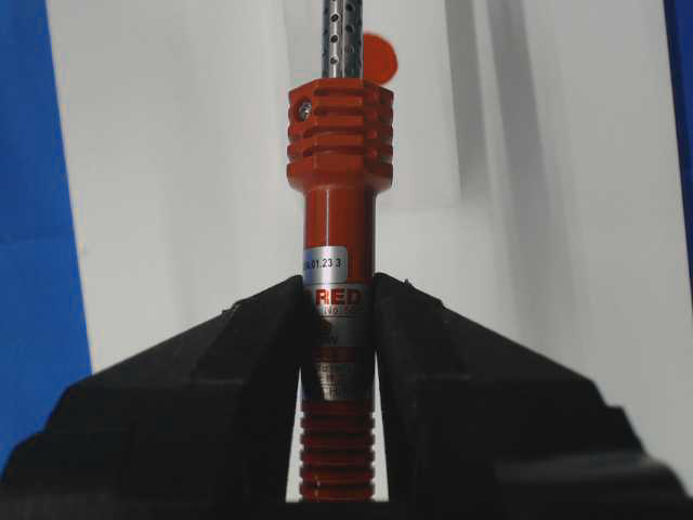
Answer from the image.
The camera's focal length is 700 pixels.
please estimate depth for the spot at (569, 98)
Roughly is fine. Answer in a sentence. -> In this image, the depth of the spot at (569, 98) is roughly 26 centimetres.
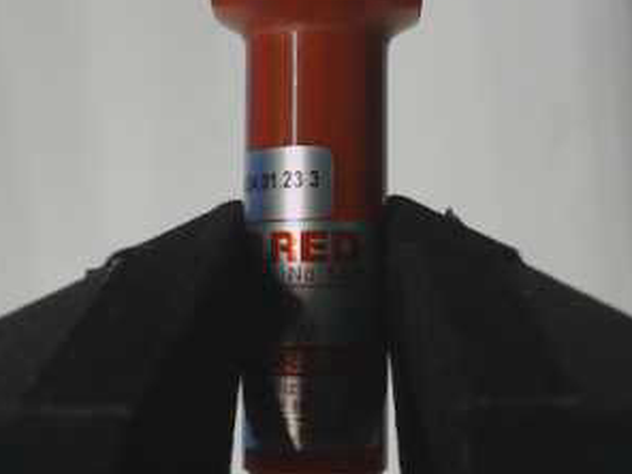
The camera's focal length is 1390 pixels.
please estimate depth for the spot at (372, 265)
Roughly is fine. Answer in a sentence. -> In this image, the depth of the spot at (372, 265) is roughly 15 centimetres.
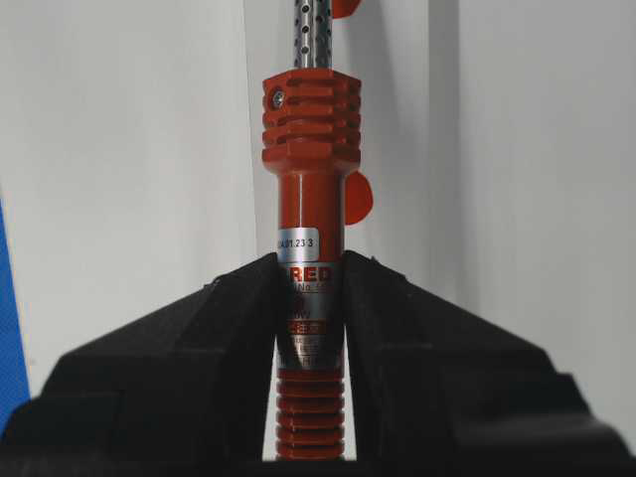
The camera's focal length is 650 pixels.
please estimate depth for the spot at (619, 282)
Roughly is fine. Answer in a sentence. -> In this image, the depth of the spot at (619, 282) is roughly 23 centimetres.
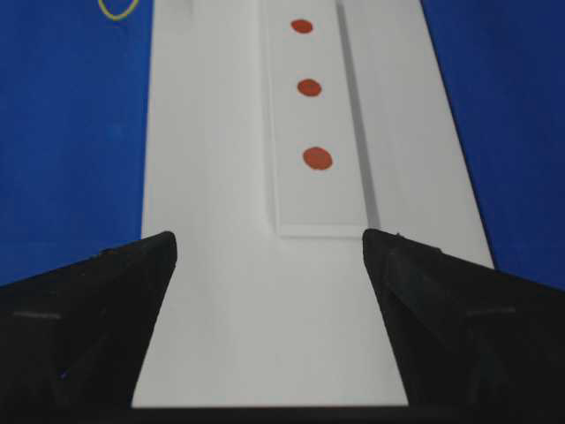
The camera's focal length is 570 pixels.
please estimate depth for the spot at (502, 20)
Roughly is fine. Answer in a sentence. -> In this image, the depth of the spot at (502, 20) is roughly 51 centimetres.
